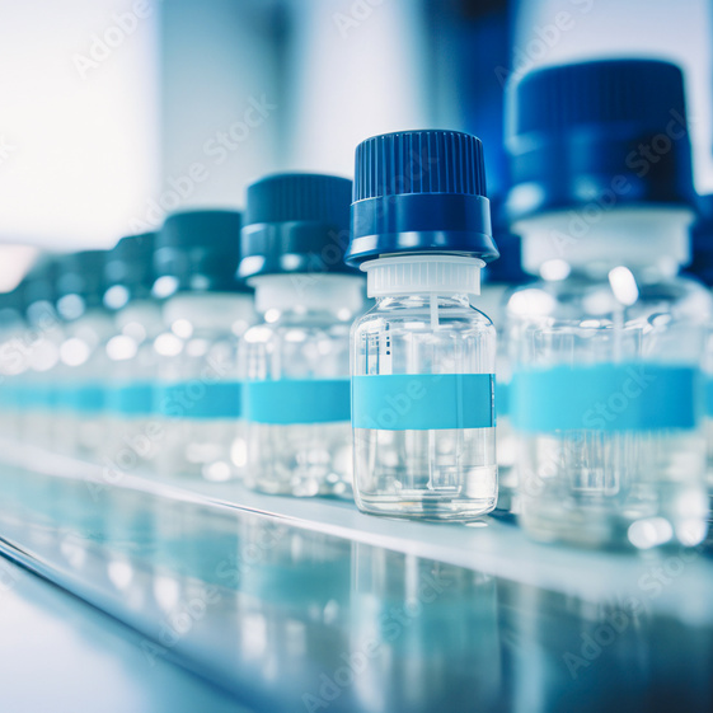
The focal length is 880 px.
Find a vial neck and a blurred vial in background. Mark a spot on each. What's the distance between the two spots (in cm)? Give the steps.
Vial neck: pixel (606, 243), depth ≈ 11.2 cm
Blurred vial in background: pixel (608, 308), depth ≈ 11.5 cm
Difference across the image ≈ 0.8 cm
Depth difference = 11.5 − 11.2 = 0.3 cm
Total distance = √(difference across the image² + depth difference²) = √(0.8² + 0.3²) = 0.9 cm
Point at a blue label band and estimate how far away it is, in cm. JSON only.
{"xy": [605, 398], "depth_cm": 10.6}
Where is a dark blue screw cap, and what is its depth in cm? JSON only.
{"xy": [599, 137], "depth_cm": 10.6}
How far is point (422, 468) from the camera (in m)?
0.129
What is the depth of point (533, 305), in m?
0.121
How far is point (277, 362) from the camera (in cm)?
16.3
